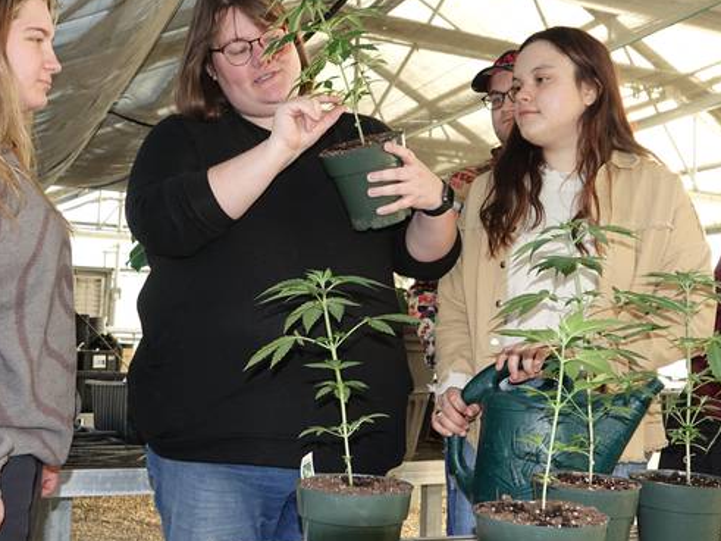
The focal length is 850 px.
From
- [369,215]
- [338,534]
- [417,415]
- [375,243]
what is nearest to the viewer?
[338,534]

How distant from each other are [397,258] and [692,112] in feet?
19.0

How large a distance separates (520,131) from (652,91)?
505cm

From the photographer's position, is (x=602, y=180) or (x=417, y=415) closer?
(x=602, y=180)

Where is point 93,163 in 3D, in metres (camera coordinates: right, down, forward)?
(-1.56, -0.62, 4.99)

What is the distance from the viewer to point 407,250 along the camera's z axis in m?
1.45

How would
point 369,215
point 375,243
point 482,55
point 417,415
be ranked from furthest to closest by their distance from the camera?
1. point 482,55
2. point 417,415
3. point 375,243
4. point 369,215

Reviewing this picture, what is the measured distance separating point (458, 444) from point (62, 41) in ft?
5.22

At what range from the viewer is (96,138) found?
452 cm

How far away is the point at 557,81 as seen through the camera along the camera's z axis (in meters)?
1.50

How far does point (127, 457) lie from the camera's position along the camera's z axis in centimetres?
238

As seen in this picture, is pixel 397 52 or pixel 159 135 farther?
pixel 397 52

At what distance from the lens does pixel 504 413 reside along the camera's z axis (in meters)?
0.94

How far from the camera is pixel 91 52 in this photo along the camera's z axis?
2229 mm

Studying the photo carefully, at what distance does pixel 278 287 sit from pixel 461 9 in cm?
506

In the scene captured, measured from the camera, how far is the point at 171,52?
3.36 meters

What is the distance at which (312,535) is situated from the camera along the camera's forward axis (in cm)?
74

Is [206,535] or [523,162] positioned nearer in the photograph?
[206,535]

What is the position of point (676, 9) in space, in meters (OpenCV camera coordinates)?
(1.50, -1.24, 4.02)

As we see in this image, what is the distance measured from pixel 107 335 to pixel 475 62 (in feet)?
10.7

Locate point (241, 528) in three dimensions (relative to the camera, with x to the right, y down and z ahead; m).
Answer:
(-0.18, 0.39, 1.30)

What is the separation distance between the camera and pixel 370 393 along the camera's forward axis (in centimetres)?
136

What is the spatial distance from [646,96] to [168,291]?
216 inches
